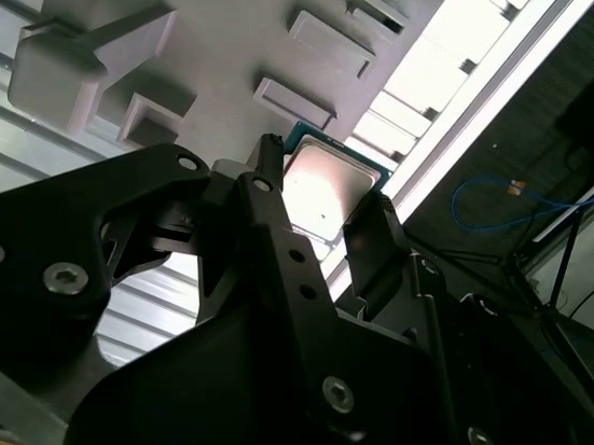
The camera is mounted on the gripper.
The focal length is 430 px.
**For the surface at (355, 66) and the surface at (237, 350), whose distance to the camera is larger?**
surface at (355, 66)

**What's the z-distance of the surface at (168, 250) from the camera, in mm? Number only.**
114

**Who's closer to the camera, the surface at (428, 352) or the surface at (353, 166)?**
surface at (428, 352)

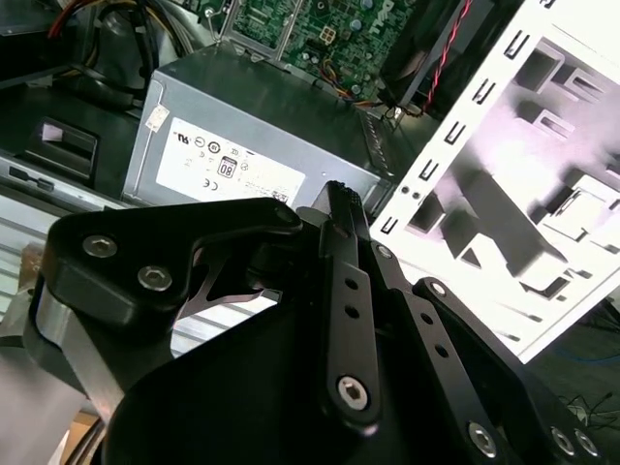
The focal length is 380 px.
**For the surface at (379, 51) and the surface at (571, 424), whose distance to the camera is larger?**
surface at (379, 51)

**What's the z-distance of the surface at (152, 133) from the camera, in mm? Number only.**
207

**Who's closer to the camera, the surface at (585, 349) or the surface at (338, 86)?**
surface at (338, 86)

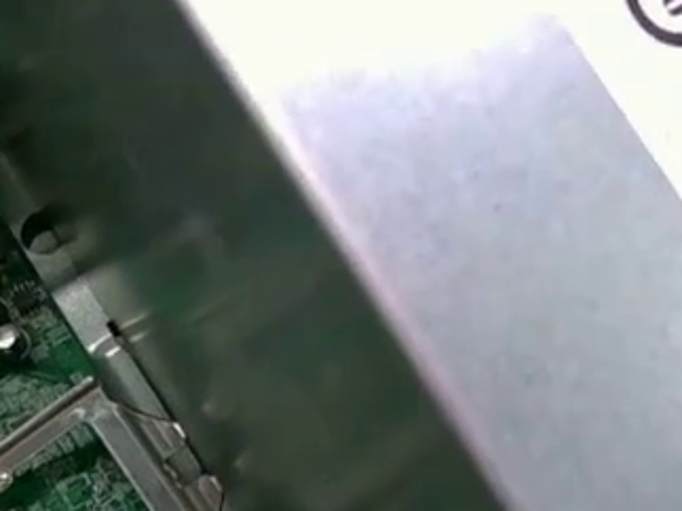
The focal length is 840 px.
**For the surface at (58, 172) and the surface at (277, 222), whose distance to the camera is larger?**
surface at (58, 172)

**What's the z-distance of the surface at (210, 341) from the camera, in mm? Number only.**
93

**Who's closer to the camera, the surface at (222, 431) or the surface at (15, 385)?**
surface at (222, 431)

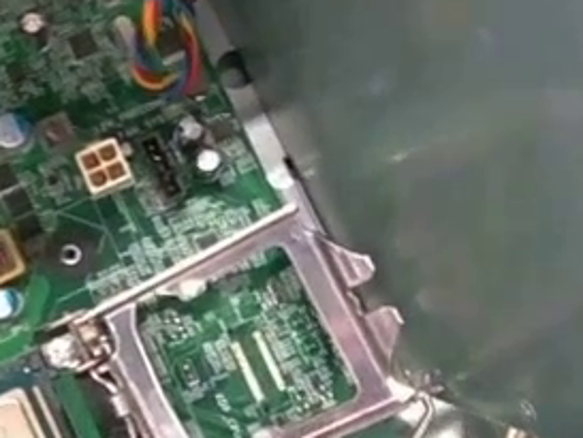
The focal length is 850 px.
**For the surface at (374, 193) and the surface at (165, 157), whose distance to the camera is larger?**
surface at (165, 157)

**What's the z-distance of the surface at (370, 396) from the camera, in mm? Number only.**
180

